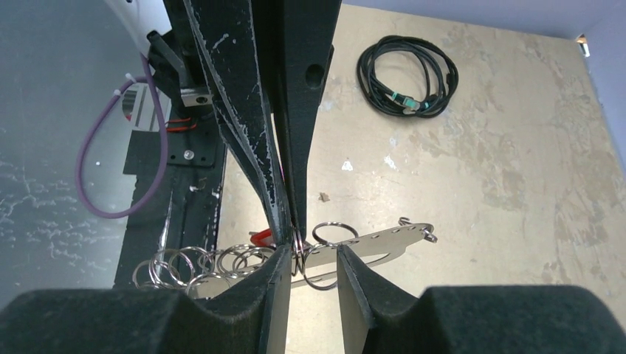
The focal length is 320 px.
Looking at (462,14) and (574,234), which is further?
(462,14)

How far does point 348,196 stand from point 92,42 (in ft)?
1.486

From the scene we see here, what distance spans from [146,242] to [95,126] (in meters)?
0.180

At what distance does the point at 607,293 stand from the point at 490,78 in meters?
0.408

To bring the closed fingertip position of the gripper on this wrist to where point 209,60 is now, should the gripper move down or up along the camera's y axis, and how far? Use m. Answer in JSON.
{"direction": "up", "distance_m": 0.069}

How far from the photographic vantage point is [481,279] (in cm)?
46.6

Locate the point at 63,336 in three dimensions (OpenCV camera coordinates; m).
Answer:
(-0.025, 0.015, 0.031)

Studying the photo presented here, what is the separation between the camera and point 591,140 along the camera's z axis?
599 mm

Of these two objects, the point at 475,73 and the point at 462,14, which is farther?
the point at 462,14

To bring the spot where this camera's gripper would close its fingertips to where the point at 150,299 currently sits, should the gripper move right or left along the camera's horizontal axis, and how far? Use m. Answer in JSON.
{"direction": "left", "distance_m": 0.016}

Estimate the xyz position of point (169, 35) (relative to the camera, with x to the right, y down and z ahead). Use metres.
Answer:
(-0.158, -0.154, 0.336)

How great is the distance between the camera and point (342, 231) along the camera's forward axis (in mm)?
454

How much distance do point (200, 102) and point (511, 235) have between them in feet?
1.656

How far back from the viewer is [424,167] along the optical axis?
51.3cm

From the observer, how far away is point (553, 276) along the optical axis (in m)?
0.488

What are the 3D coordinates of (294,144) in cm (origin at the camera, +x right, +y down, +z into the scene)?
(-1.0, -1.5, 13.6)

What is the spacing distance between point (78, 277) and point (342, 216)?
1.103 ft

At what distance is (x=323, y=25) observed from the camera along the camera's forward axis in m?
0.115

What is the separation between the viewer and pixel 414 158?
0.516m

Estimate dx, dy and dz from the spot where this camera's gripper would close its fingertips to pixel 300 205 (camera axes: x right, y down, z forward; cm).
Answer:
(-0.7, -1.5, 0.0)

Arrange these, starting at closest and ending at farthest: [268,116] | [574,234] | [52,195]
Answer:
1. [268,116]
2. [52,195]
3. [574,234]

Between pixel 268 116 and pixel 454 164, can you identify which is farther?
pixel 454 164

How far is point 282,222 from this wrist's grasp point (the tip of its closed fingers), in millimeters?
17

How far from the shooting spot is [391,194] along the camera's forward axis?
487mm

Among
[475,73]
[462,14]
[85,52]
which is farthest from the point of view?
[462,14]

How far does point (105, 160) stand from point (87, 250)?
0.391ft

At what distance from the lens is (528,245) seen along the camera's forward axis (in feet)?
1.636
